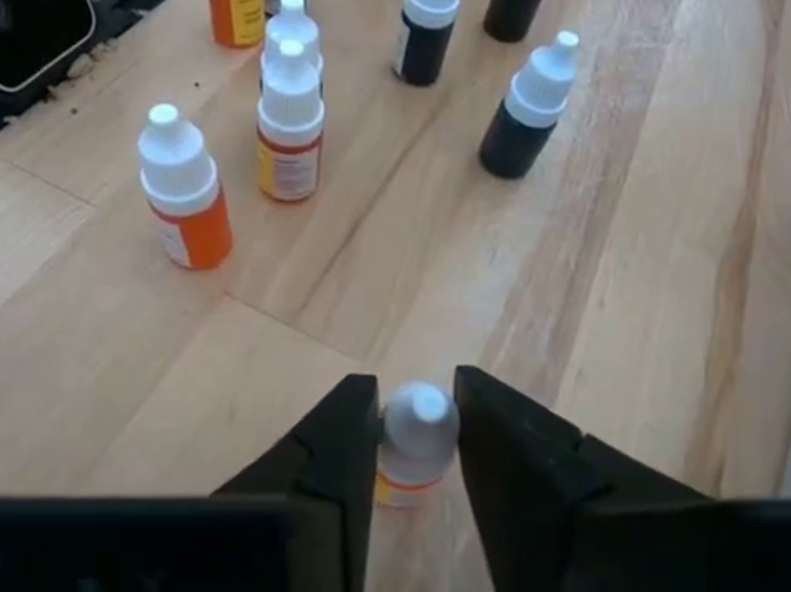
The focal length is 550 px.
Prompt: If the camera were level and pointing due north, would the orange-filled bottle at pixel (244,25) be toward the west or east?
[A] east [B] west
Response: [B]

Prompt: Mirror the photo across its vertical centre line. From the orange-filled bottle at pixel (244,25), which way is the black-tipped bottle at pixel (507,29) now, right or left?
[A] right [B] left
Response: [B]

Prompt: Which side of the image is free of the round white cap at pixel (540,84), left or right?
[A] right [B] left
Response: [B]

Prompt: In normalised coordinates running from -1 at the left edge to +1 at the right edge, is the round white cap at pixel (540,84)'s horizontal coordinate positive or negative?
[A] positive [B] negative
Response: [A]

